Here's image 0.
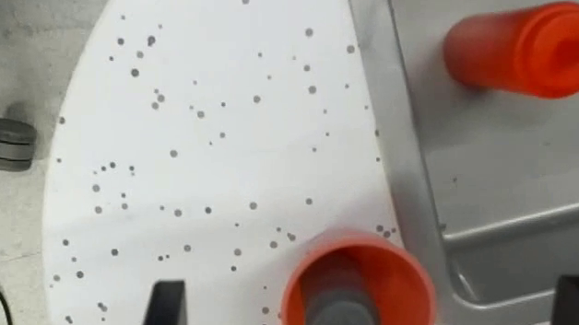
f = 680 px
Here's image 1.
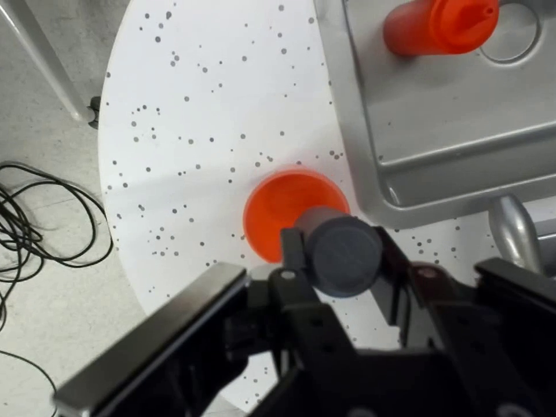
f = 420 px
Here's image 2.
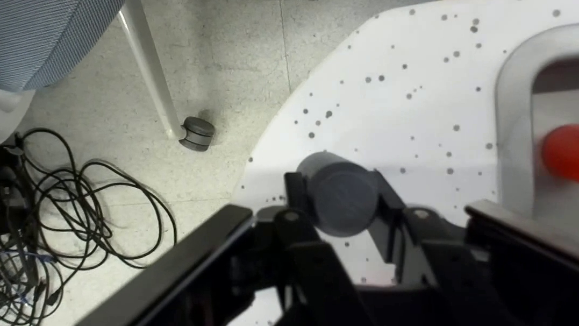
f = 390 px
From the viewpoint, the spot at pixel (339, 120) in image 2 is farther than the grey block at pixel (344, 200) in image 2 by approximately fifty-nine millimetres.
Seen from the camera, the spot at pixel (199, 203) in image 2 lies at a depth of eight hundred fifty-six millimetres.
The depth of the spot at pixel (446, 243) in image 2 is one hundred eight millimetres.
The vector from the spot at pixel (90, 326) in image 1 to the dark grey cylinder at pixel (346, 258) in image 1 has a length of one thousand twelve millimetres.
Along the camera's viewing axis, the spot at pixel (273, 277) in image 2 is one hundred twenty-three millimetres out.
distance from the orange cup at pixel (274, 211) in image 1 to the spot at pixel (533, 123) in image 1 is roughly one hundred ninety-one millimetres
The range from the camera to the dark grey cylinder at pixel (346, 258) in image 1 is one hundred fifty millimetres.
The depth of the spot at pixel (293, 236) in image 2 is one hundred fifteen millimetres.
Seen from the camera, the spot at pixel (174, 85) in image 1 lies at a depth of two hundred forty-four millimetres.
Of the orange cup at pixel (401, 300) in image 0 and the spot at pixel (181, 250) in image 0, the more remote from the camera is the spot at pixel (181, 250) in image 0.
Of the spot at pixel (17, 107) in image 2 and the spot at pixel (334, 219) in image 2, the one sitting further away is the spot at pixel (17, 107) in image 2.
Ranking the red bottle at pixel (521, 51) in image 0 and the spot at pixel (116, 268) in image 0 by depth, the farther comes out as the spot at pixel (116, 268) in image 0.
